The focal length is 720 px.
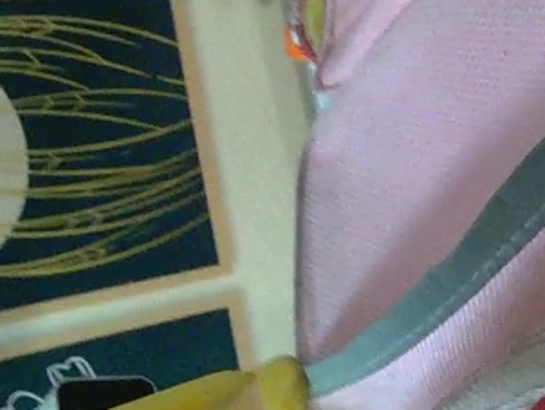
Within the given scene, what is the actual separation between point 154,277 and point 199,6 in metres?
0.295

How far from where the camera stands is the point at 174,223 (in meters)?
0.753

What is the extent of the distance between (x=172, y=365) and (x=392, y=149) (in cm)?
57.0

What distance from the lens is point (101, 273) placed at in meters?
0.734

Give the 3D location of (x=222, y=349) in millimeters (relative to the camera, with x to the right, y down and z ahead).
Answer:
(-47, 144, 747)

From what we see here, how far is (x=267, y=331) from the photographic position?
75.1cm

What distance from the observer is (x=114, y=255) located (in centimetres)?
73.8

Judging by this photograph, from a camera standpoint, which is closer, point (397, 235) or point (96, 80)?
point (397, 235)

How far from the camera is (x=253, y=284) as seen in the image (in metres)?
0.757

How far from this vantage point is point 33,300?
0.720 m

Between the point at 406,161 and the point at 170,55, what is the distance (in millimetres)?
617

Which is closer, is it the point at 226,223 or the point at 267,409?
the point at 267,409

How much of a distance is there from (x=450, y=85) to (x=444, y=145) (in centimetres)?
1.6

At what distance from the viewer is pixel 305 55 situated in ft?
2.049

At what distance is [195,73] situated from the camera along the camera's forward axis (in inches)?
30.73

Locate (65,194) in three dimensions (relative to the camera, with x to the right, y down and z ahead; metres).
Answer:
(-0.199, -0.012, 0.740)

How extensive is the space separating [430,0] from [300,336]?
0.355 ft

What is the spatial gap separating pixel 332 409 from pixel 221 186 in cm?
57.9

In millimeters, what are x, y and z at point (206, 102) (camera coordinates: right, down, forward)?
(-68, -111, 777)

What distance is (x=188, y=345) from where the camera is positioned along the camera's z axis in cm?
73.8
